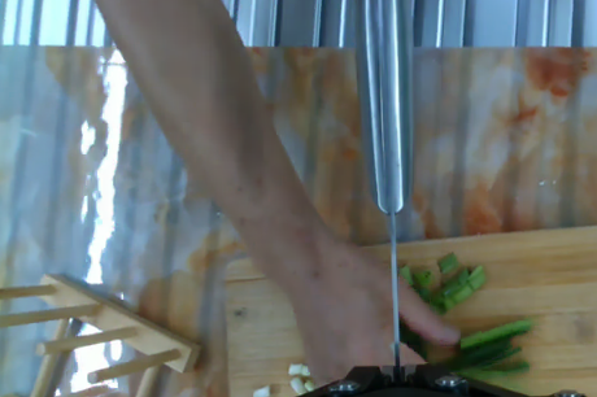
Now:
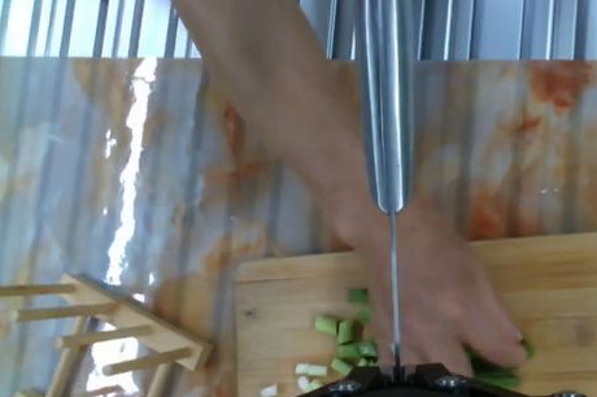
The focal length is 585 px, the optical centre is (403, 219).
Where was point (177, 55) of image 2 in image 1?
hidden
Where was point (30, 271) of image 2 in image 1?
[7, 273]
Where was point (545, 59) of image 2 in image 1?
[542, 45]
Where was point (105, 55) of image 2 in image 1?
[79, 43]
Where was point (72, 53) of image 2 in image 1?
[43, 41]
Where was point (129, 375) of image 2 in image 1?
[115, 379]
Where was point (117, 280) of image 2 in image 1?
[99, 280]
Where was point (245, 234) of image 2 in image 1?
[233, 231]
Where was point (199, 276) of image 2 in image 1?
[185, 276]
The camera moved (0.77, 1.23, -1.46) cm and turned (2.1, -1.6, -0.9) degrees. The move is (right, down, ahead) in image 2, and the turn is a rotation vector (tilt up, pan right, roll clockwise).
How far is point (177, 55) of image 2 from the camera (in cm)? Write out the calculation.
Match in image 1: hidden, so can't triangulate
Depth by eye ≈ 54.1 cm
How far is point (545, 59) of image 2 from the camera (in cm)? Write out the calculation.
Match in image 1: (542, 45)
Lens distortion: small
Corrected for the turn = (542, 45) rotated by (-2.1, 1.6, 0.9) degrees = (560, 69)
Disparity in x = 560 - 545 = 15 px
Pixels from centre = 560 - 403 = 157 px
Depth = (focal length × move right - pixels from centre × move ahead) / disparity = (585 × 0.77 - 157 × (-1.46)) / 15 = (450.45 - (-229.22)) / 15 = 679.67 / 15 = 45.3 cm
